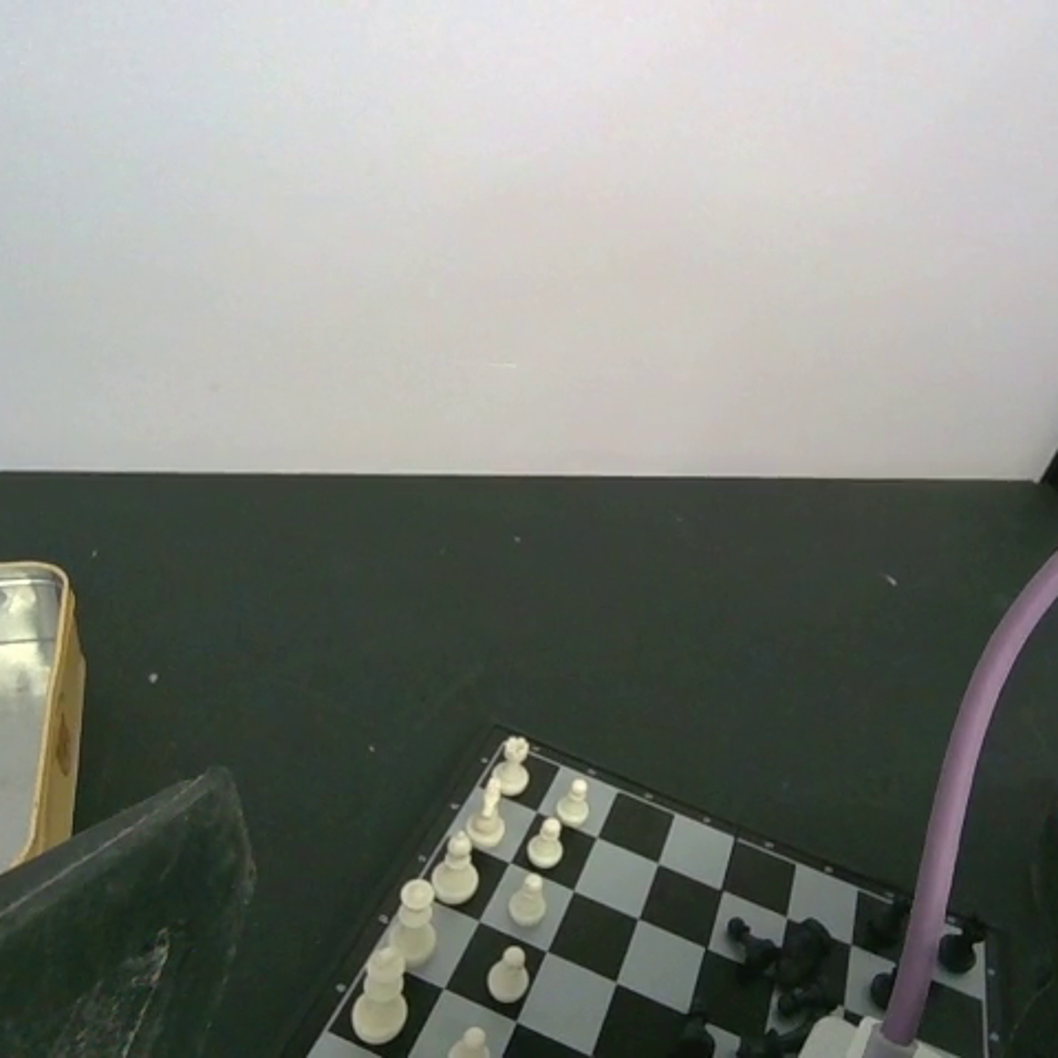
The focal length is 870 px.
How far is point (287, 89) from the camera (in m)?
0.509
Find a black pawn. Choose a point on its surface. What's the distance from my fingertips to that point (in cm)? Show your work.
Where the fingertips would meet: at (645, 833), depth ≈ 9.6 cm
Black pawn: at (957, 946), depth ≈ 39.7 cm
Ahead = object depth - fingertip depth = 39.7 - 9.6 = 30.1 cm
Right of the fingertips ≈ 14.7 cm
Down from the fingertips ≈ 15.8 cm
Total distance = √(ahead² + right² + down²) = √(30.1² + 14.7² + 15.8²) = 37.0 cm
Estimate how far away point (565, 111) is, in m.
0.567
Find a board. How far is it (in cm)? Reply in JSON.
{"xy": [644, 891], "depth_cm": 39.5}
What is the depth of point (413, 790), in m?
0.428
